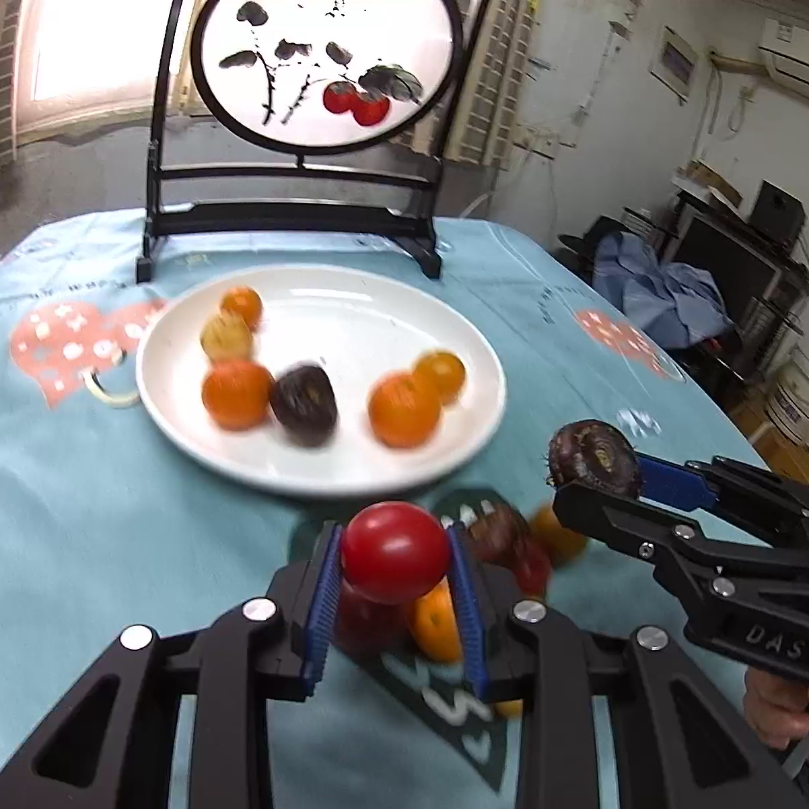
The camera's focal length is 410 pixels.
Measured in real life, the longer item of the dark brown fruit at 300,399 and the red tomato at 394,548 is the dark brown fruit.
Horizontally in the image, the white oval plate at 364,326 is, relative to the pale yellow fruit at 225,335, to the right.
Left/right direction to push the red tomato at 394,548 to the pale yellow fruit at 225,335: left.
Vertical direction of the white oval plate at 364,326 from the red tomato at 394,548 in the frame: up
